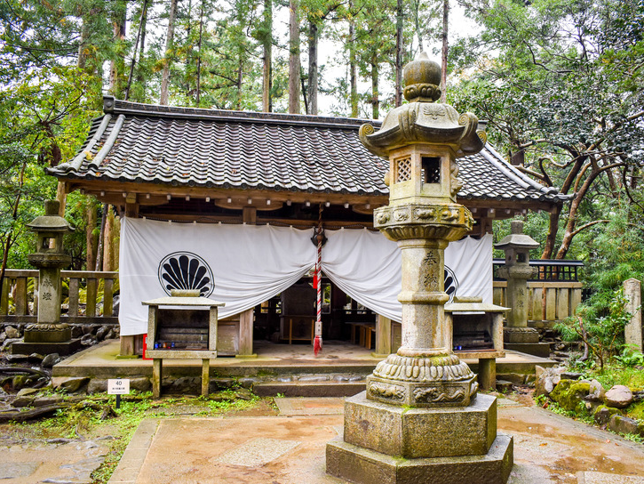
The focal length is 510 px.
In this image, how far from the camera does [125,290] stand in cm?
864

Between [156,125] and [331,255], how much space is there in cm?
515

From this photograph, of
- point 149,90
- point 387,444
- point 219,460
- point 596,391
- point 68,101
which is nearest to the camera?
point 387,444

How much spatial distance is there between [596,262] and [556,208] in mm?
3037

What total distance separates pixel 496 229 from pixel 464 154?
16.9 m

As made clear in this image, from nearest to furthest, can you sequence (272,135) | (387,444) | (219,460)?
(387,444), (219,460), (272,135)

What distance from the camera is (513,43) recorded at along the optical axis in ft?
57.6

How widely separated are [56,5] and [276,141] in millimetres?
9473

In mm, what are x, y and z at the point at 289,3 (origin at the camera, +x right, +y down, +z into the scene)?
(-1223, -8944, 19103)

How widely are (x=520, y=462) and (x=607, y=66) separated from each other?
7.43m

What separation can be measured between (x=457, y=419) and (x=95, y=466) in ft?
11.1

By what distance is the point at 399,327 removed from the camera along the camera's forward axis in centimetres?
958

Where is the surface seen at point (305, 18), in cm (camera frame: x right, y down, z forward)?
(-68, -913, 2079)

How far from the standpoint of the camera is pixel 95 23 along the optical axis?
15763 mm

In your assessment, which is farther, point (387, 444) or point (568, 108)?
point (568, 108)

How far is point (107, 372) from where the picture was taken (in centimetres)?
787

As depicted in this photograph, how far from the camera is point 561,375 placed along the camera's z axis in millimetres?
7694

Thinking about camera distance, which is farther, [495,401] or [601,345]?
[601,345]

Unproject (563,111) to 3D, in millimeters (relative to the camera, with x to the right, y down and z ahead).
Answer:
(6508, -3503, 13515)

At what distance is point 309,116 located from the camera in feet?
40.1

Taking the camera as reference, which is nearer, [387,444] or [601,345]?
[387,444]

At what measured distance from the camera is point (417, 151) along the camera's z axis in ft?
15.4

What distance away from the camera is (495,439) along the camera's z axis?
15.0 ft
